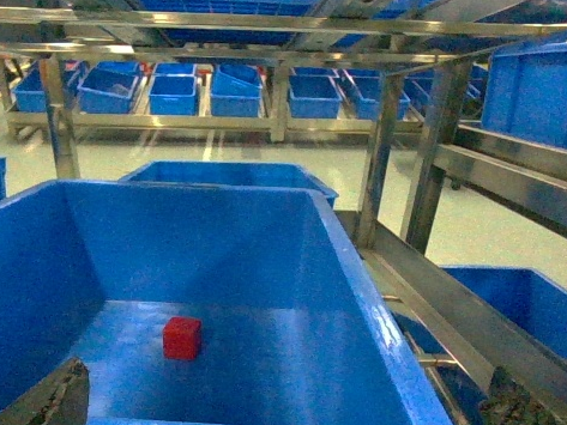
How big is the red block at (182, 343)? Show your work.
True size ≈ 4.7 cm
Edges: (182, 317), (182, 359)
Apparent size = 359 − 317 = 42 px
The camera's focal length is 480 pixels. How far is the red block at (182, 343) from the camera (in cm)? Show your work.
Distance from the camera = focal length × true size / apparent size = 480 × 4.7 / 42 = 53.7 cm
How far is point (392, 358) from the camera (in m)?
0.232
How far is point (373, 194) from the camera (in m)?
1.028
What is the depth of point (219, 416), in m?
0.458
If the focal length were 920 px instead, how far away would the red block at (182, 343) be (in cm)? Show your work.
Distance from the camera = focal length × true size / apparent size = 920 × 4.7 / 42 = 103.0 cm
